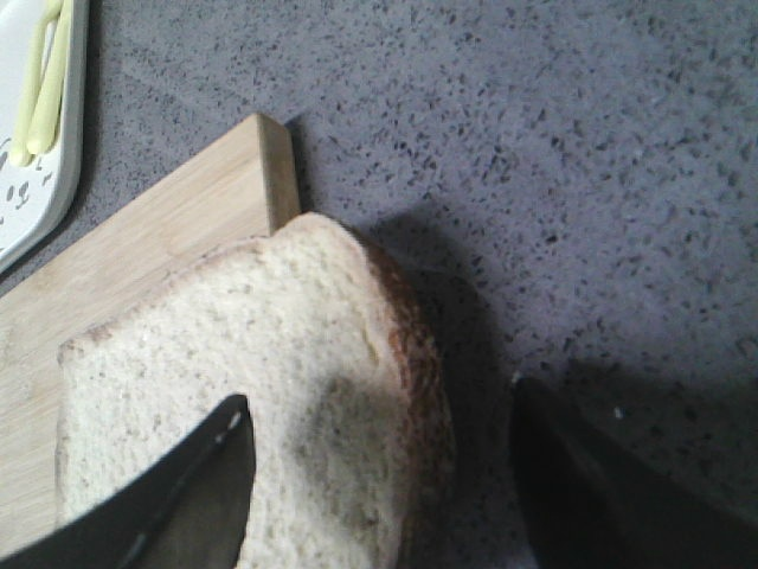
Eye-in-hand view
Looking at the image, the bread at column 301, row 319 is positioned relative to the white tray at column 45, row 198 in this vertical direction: down.
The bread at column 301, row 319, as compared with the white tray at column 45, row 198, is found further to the right in the image.
